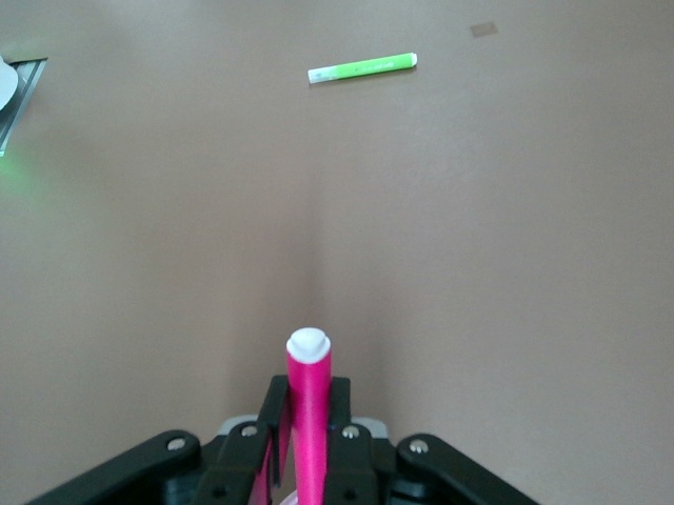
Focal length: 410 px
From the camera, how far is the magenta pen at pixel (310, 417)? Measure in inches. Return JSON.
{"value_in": 5.6}
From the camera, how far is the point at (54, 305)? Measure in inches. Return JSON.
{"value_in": 16.3}
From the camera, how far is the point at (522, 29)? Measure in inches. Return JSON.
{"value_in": 19.2}
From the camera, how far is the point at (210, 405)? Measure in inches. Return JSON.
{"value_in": 13.5}
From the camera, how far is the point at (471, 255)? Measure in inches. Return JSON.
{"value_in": 14.5}
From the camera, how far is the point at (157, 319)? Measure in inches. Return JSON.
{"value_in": 15.3}
